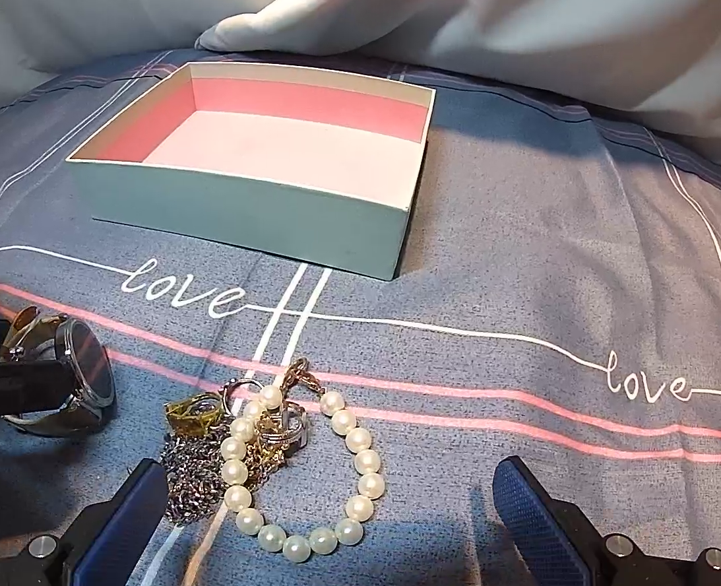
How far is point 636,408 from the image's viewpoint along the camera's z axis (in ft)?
0.53

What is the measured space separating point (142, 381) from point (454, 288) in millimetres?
155

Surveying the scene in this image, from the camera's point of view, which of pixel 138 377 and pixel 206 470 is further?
pixel 138 377

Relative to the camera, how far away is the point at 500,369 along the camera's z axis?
170 millimetres

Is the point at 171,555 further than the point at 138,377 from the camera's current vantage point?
No

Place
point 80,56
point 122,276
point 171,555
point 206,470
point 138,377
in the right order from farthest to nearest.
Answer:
point 80,56, point 122,276, point 138,377, point 206,470, point 171,555

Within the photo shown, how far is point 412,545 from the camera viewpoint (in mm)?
121

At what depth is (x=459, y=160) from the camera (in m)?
0.28

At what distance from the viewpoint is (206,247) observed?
0.698 ft

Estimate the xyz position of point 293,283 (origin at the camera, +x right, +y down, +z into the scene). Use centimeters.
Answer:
(-3.4, -0.5, 20.4)

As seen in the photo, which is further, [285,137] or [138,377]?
[285,137]

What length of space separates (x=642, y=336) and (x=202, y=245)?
0.25 metres

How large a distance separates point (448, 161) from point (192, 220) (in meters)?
0.18

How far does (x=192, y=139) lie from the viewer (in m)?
0.28

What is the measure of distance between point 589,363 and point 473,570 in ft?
0.38

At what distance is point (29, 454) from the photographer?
0.12 metres

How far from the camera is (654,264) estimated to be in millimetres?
223

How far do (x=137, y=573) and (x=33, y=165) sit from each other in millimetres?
377

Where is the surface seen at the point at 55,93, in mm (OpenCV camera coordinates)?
(-419, -307, 408)

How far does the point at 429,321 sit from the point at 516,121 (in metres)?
0.24

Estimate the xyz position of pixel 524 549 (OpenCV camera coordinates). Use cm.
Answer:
(4.6, 6.6, 8.6)

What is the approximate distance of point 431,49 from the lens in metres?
0.35

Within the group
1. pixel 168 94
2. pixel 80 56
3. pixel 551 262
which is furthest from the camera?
pixel 80 56
